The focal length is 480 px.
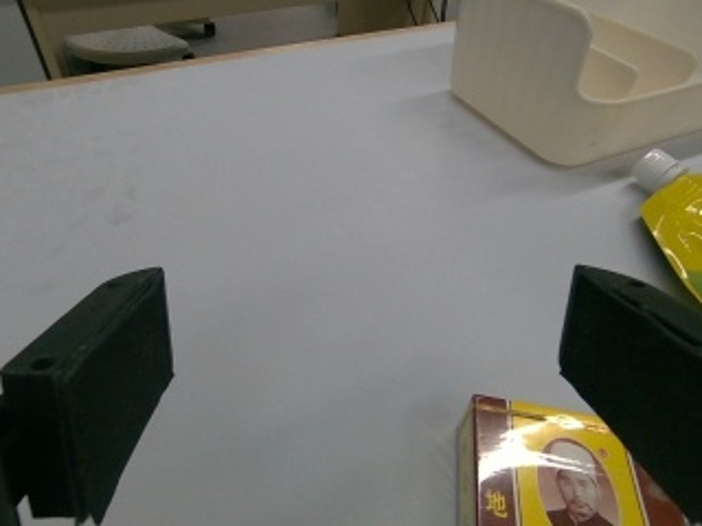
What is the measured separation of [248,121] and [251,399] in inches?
8.41

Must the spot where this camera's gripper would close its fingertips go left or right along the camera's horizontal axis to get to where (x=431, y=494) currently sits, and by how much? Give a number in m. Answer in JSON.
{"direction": "right", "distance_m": 0.026}

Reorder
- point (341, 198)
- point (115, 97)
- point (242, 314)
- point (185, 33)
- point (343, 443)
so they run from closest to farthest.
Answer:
point (343, 443)
point (242, 314)
point (341, 198)
point (115, 97)
point (185, 33)

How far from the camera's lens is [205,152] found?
0.297 meters

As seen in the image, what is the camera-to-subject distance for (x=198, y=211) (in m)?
0.255

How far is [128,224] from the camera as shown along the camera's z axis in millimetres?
244

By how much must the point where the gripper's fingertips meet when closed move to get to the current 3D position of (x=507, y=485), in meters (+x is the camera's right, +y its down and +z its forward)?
(0.045, 0.058, 0.028)

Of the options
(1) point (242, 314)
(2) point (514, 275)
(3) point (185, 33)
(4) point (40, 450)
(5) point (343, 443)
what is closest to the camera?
(4) point (40, 450)

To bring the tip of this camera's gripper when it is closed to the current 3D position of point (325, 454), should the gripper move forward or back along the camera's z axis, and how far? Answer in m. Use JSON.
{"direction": "forward", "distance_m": 0.053}

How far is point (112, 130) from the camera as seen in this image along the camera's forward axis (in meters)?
0.307

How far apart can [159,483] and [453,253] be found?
0.552 ft

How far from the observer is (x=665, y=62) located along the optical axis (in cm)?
30.6

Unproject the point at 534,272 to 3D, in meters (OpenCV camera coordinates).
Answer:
(0.090, 0.005, 0.242)

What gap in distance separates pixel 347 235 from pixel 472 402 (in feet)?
0.380

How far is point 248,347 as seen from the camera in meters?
0.196

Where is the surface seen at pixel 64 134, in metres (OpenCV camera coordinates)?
(-0.190, -0.085, 0.300)

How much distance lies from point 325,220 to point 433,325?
0.084 metres

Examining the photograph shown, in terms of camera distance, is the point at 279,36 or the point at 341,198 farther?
the point at 279,36

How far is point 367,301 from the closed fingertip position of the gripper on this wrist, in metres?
0.107

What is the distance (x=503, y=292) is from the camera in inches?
9.10

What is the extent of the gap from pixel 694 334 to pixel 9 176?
0.322 metres

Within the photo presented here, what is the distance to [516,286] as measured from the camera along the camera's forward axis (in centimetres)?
23.5

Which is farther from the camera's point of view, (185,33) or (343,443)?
(185,33)

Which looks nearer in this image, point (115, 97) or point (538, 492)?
point (538, 492)

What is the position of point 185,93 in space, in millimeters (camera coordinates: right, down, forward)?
(-126, -129, 352)

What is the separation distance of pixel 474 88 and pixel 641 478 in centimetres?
26.9

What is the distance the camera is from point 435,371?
0.643 feet
